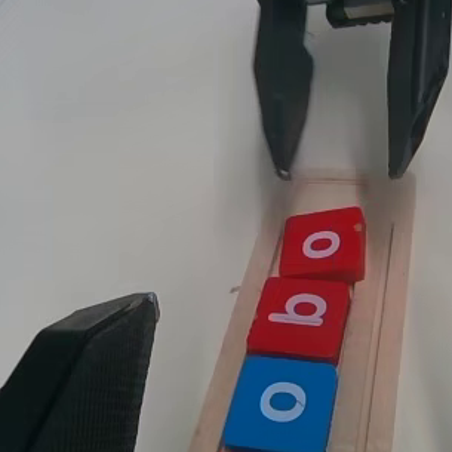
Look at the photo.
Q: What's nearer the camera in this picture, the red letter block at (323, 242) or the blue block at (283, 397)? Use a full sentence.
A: Between the red letter block at (323, 242) and the blue block at (283, 397), the one closer to the camera is the blue block.
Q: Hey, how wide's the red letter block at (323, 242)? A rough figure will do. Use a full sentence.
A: The width across the red letter block at (323, 242) works out to 3 centimetres.
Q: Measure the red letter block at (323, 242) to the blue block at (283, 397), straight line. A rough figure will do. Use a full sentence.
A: Between the red letter block at (323, 242) and the blue block at (283, 397), the distance is 6 centimetres.
